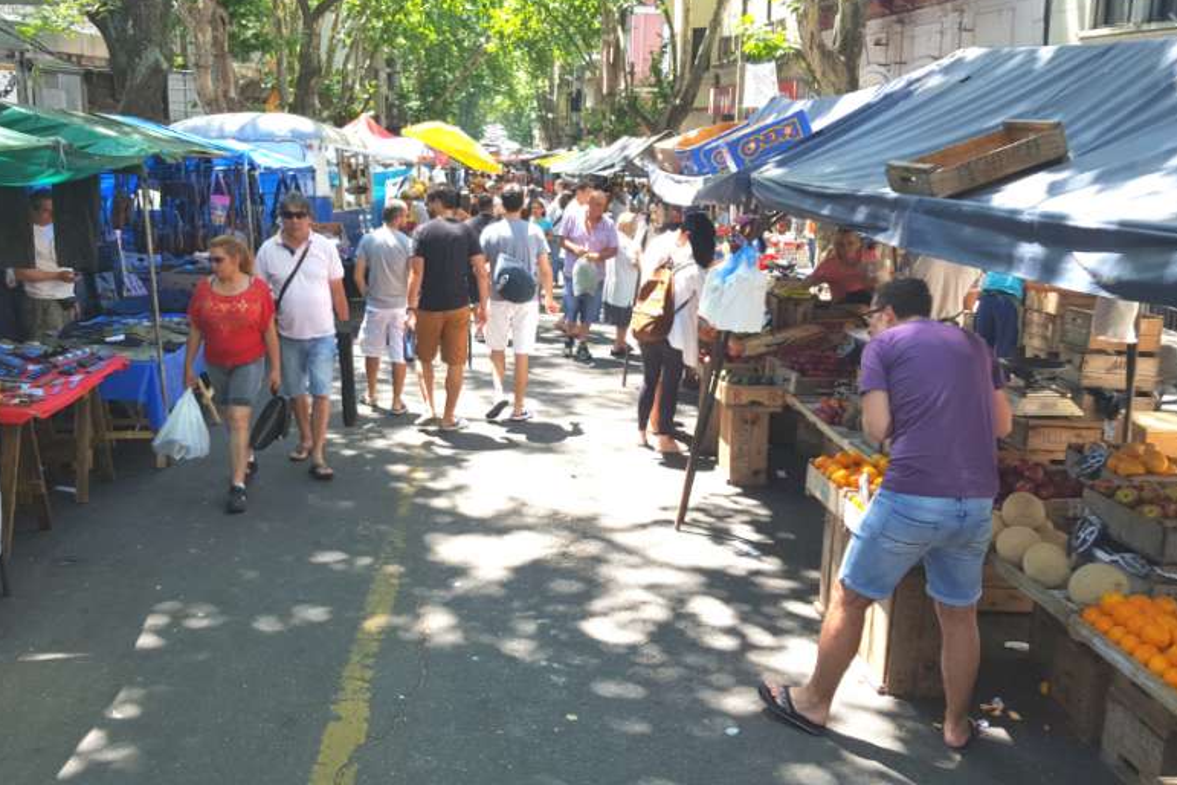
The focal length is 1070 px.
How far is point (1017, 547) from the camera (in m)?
4.594
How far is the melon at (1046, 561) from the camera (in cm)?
437.9
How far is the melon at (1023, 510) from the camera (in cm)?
475.0
